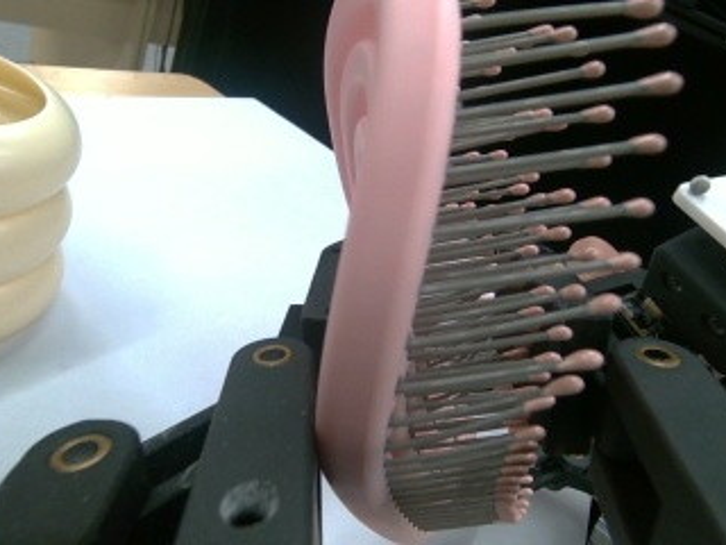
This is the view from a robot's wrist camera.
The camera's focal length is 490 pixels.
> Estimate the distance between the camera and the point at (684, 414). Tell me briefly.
Depth: 5.9 centimetres.
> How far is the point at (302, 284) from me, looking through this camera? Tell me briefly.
34.4 centimetres or so.
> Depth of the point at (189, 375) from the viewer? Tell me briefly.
Depth: 24.6 centimetres.
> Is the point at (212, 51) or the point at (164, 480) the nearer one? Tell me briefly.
the point at (164, 480)
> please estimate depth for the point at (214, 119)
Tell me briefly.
Around 50.4 centimetres.
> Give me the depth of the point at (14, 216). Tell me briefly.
Maybe 19.0 centimetres.
